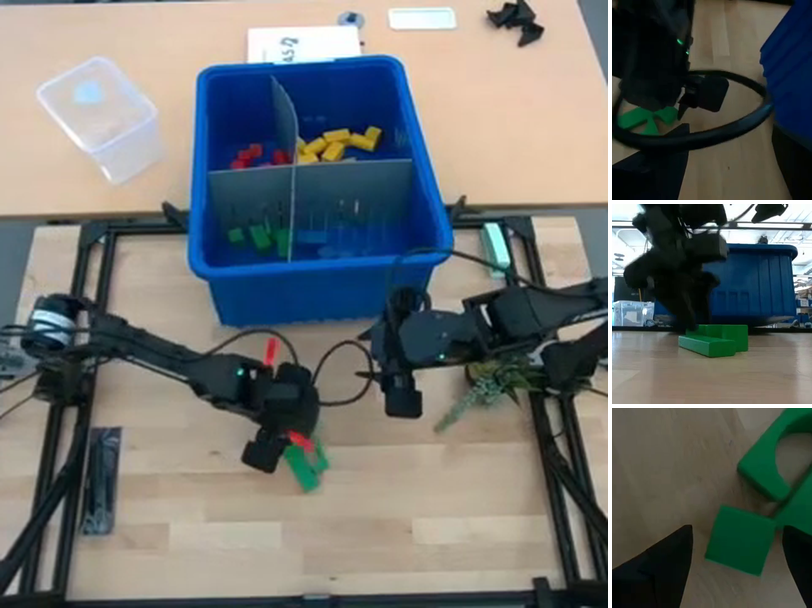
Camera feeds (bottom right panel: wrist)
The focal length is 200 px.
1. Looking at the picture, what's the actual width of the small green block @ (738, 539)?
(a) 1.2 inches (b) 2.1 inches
a
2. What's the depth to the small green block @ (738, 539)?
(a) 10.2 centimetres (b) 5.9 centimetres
a
